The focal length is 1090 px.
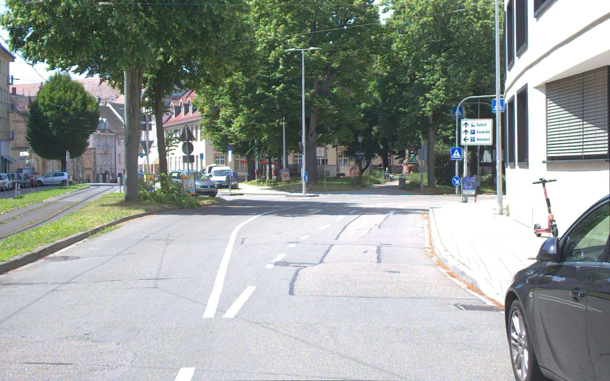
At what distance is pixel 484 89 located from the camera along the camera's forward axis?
76026mm

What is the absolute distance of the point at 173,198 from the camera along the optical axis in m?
45.7

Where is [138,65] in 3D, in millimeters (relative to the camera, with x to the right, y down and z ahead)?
(-6008, -4413, 39781)

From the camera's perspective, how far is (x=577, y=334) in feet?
21.1

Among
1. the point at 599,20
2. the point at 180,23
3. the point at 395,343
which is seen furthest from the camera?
the point at 180,23

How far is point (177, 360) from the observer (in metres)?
8.98

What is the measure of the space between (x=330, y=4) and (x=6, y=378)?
65985 millimetres

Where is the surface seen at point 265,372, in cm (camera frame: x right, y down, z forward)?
(-29, 142, 835)

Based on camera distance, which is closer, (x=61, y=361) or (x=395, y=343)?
(x=61, y=361)

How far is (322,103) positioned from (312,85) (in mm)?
1643

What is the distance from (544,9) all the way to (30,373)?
20.1 meters

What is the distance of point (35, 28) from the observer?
42502mm

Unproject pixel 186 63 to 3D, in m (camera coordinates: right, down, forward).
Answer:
(-5.38, -5.66, 50.52)

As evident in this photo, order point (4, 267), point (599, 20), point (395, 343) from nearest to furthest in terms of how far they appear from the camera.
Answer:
point (395, 343) → point (4, 267) → point (599, 20)

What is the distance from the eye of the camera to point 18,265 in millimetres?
18125

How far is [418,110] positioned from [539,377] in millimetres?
68426

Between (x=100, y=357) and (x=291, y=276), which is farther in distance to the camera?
(x=291, y=276)

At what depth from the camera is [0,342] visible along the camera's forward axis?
1012cm

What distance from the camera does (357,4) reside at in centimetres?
7385

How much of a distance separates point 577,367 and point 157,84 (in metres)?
43.5

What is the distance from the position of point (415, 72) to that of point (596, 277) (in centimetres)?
6988

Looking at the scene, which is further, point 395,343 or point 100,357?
point 395,343

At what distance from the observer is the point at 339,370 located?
8.44 m
